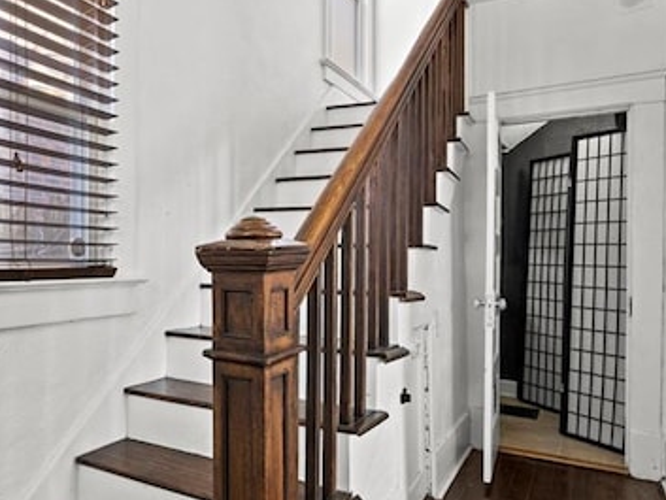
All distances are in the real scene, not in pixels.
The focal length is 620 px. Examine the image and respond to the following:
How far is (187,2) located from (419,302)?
1.62 metres

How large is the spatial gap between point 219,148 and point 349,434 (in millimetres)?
1579

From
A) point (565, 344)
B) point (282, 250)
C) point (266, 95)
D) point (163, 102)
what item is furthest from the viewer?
point (565, 344)

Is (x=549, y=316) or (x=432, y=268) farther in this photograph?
(x=549, y=316)

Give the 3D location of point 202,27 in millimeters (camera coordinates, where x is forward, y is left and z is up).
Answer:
(2770, 597, 1011)

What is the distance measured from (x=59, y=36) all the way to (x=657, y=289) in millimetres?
3043

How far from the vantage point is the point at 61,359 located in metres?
1.98

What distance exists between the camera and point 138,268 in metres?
2.34

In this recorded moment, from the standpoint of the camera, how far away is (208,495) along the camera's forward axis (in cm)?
178

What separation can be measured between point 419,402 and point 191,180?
4.53 ft

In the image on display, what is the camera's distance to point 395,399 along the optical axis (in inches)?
87.2

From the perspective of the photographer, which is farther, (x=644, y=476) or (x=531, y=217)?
(x=531, y=217)

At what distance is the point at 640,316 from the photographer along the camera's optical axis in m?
3.44

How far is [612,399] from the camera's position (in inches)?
161

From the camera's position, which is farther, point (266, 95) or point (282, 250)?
point (266, 95)

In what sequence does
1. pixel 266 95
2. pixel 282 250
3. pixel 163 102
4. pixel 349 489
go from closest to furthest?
pixel 282 250 → pixel 349 489 → pixel 163 102 → pixel 266 95

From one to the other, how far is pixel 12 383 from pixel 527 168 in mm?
4478

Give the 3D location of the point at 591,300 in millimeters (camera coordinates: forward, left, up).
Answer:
(4386, -1657, -336)

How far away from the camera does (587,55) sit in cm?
351

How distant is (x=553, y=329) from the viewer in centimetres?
497

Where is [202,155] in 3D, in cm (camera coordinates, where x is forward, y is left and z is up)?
(278, 60, 43)

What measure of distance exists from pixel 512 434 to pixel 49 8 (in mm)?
3594

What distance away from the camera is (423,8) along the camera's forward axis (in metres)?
5.73
